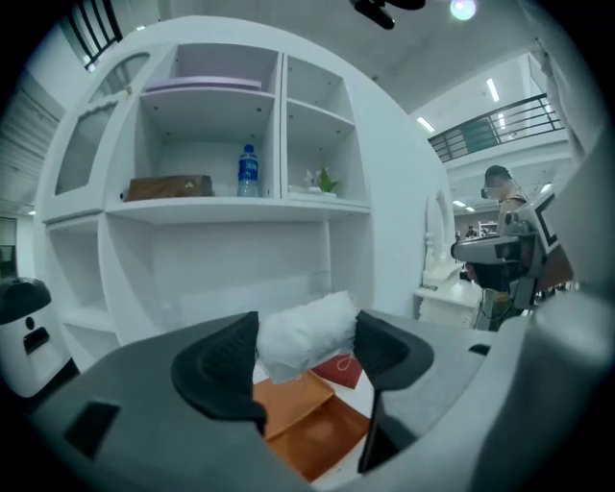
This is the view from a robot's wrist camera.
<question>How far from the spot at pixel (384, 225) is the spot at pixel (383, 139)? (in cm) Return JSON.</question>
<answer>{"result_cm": 65.1}</answer>
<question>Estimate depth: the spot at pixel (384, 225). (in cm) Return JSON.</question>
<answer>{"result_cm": 80.4}</answer>
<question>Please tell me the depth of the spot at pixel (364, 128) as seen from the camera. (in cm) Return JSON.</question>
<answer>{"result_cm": 76.9}</answer>
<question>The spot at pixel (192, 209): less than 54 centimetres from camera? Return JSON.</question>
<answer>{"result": true}</answer>
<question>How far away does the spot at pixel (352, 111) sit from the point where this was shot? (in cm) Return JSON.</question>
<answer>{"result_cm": 42.5}</answer>
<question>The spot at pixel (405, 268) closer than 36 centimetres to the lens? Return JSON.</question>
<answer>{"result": false}</answer>
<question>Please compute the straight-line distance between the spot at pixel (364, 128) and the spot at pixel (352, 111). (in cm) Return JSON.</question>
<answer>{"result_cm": 48.0}</answer>
